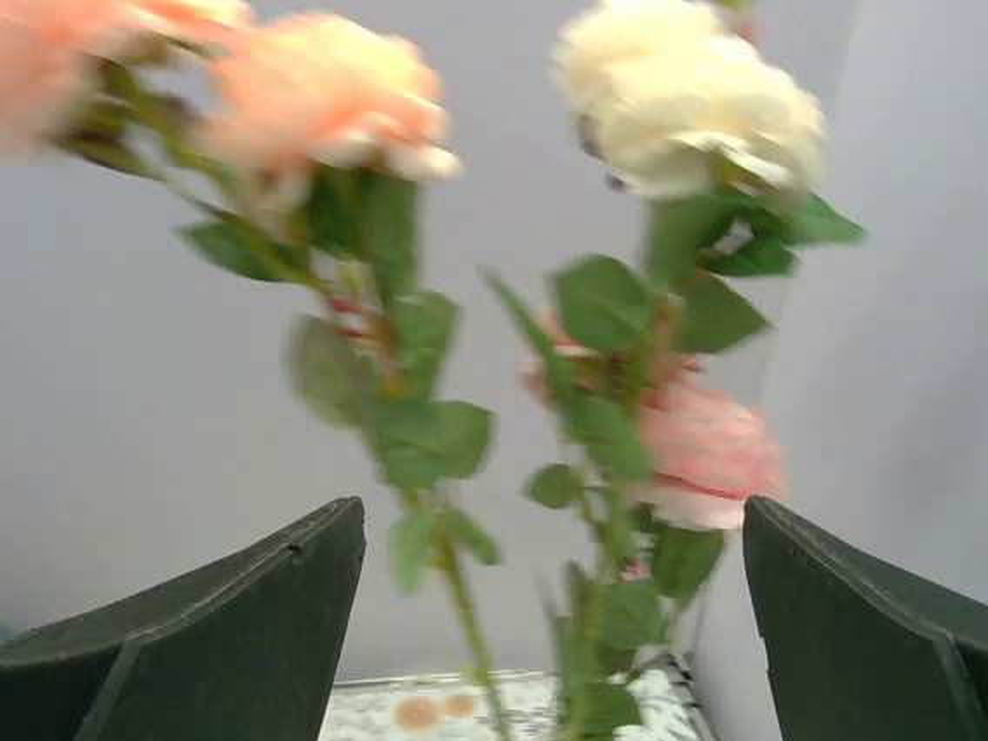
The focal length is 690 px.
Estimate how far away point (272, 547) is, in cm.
10.9
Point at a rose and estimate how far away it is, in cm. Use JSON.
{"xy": [319, 91], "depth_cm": 18.3}
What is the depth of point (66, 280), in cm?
46.8
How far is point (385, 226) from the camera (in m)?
0.224
